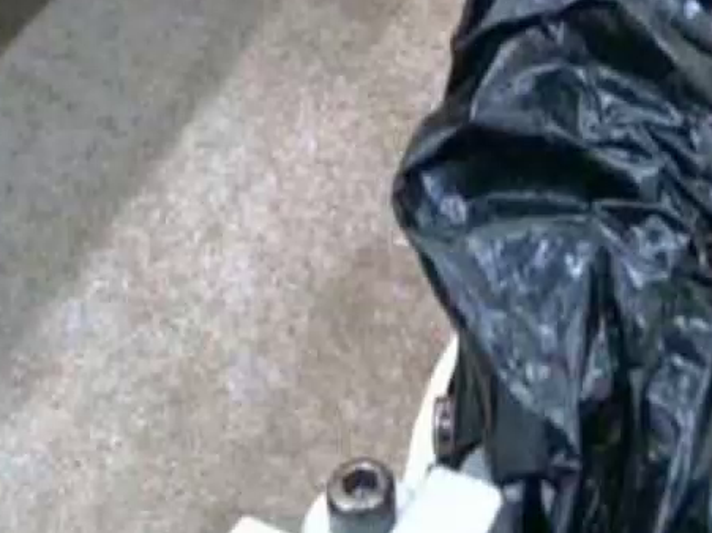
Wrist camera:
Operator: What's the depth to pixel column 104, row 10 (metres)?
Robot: approximately 0.658 metres
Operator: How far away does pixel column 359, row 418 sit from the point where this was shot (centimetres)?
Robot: approximately 47.2 centimetres
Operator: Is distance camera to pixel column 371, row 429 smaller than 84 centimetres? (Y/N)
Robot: Y
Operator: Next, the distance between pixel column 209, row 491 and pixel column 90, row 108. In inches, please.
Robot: approximately 10.2 inches
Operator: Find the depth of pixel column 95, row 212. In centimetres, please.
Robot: approximately 55.8 centimetres
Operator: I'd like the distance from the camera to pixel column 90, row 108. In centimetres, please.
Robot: approximately 60.5 centimetres
